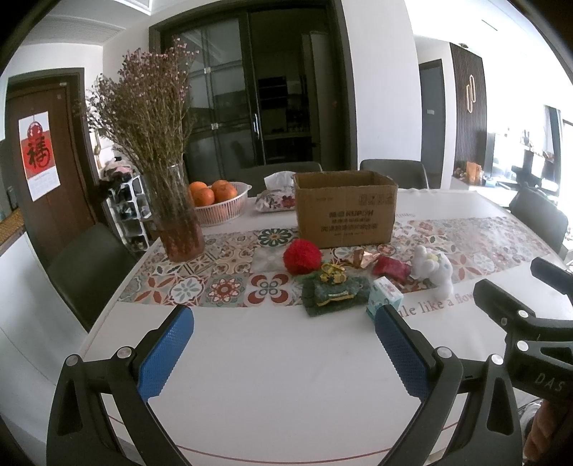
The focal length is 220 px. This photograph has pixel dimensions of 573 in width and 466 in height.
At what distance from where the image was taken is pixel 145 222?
1677 mm

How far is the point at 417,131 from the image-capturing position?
139.9cm

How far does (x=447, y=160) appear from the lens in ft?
7.578

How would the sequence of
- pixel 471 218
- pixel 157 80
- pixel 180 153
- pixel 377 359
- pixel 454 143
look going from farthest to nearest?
pixel 454 143 > pixel 471 218 > pixel 180 153 > pixel 157 80 > pixel 377 359

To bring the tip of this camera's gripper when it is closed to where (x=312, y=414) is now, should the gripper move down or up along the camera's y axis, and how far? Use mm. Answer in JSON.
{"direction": "down", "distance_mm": 183}

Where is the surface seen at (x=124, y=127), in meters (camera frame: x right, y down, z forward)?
(-0.341, -0.248, 0.329)

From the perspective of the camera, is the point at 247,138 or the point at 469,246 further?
the point at 247,138

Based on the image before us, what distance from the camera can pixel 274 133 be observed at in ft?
5.580

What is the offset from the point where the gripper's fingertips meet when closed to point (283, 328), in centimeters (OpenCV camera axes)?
(-0.1, 10.5, 21.6)

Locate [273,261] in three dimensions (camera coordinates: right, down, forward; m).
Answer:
(-0.025, 0.041, 0.504)

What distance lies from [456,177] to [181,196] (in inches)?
122.83

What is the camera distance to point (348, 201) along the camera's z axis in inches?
17.87

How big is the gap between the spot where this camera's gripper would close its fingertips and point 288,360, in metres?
0.213

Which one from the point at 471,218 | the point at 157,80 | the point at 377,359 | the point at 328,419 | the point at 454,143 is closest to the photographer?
the point at 328,419

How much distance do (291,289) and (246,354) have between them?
0.161m

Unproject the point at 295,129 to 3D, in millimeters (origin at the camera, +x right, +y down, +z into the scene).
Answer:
(98, -965, 1686)

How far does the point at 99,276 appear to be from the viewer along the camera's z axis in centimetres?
58.7

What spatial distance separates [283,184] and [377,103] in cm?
125.2

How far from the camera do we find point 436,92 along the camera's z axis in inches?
78.46

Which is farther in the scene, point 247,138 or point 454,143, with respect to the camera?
point 454,143

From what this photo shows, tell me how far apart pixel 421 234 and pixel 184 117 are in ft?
2.297

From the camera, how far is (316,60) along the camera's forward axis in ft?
4.358

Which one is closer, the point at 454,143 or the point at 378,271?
the point at 378,271

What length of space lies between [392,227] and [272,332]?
369 mm

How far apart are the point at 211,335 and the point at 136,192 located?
1810 millimetres

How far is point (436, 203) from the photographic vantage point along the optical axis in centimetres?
71.2

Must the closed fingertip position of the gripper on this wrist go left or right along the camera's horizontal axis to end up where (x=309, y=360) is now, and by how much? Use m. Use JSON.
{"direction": "right", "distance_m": 0.038}
